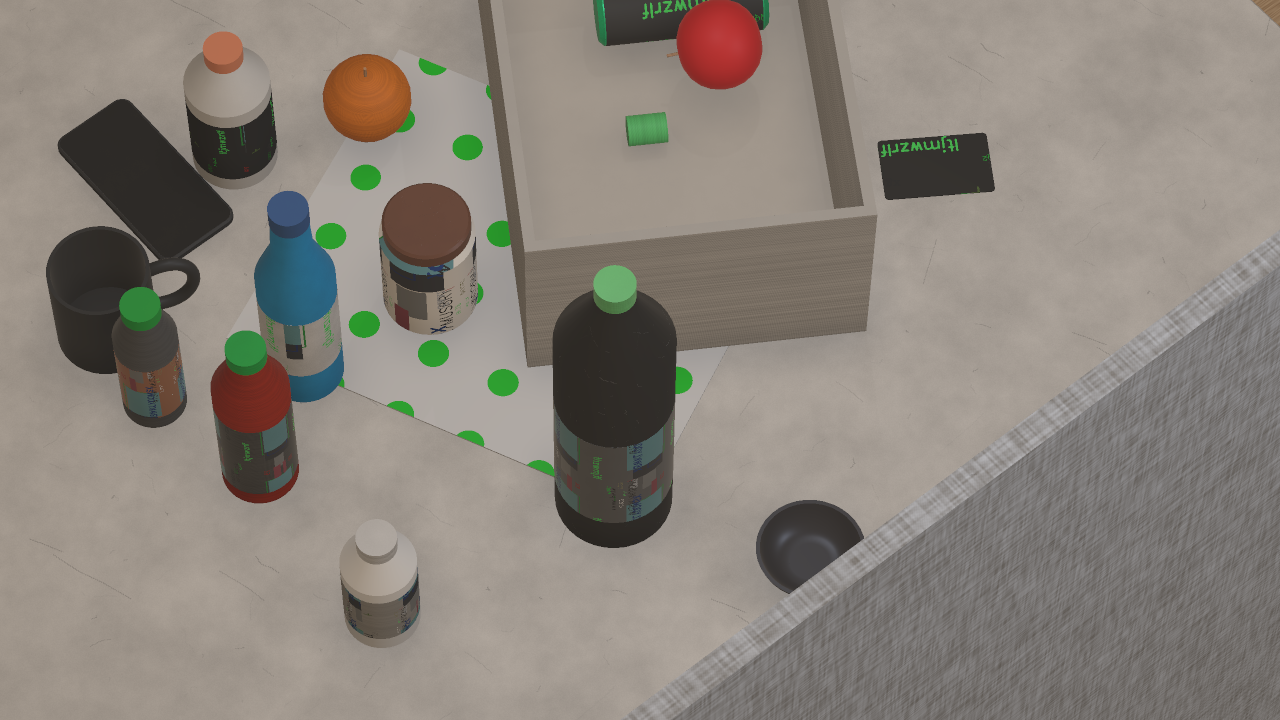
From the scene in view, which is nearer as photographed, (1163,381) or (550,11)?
(1163,381)

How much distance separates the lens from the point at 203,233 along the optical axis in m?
3.749

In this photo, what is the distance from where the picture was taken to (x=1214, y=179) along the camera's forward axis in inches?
149.23

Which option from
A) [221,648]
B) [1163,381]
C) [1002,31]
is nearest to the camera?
[1163,381]

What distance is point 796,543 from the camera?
11.892 ft

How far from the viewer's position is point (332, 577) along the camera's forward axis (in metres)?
3.612

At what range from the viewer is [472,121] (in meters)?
3.810

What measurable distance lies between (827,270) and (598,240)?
0.186m

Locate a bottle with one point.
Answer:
(254, 421)

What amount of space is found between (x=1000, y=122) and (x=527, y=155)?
371mm

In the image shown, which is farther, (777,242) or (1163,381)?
(777,242)

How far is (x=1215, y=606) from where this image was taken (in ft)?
12.017

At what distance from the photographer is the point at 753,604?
3.604m

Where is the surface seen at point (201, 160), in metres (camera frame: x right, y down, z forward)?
(-0.338, -0.154, 3.760)

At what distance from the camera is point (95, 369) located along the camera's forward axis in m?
3.692

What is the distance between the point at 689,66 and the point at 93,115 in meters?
0.467

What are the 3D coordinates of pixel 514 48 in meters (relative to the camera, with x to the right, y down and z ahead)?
(-0.099, -0.245, 3.840)

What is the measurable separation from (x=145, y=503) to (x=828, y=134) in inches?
23.47
